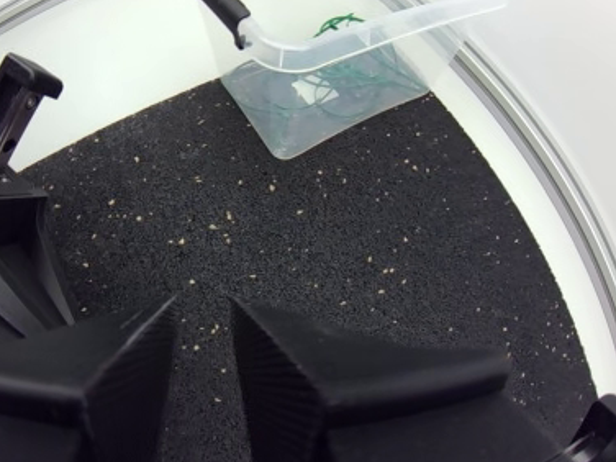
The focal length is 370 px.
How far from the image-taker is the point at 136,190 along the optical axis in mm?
340

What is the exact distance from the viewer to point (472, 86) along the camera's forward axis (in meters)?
0.46

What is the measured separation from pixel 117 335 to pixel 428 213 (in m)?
0.36

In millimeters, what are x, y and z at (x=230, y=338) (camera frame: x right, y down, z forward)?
(-64, 93, 308)

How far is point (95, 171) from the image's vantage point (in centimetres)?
34.0

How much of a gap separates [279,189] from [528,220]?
0.31 metres

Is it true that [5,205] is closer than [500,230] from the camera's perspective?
Yes

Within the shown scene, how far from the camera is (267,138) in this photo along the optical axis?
1.176 ft

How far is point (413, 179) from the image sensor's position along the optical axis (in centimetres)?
38.6

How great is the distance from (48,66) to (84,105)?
0.399ft

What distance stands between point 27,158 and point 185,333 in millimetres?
285

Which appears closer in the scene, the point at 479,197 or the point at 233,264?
the point at 233,264

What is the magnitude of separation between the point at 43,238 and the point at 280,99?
205 mm

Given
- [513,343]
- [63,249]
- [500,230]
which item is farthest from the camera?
[500,230]

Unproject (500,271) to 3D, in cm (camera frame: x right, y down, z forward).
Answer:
(21.3, 4.5, 36.6)

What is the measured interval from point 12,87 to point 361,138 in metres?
0.34

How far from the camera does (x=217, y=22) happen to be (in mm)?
275

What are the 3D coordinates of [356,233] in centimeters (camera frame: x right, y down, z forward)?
(4.7, 0.3, 35.6)

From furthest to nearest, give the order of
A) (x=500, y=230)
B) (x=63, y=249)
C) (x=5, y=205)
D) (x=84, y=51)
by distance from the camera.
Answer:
(x=84, y=51) → (x=500, y=230) → (x=63, y=249) → (x=5, y=205)

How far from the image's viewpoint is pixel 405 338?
329 mm

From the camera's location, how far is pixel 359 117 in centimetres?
38.8

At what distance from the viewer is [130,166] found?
34.8 cm

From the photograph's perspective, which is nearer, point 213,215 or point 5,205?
point 5,205
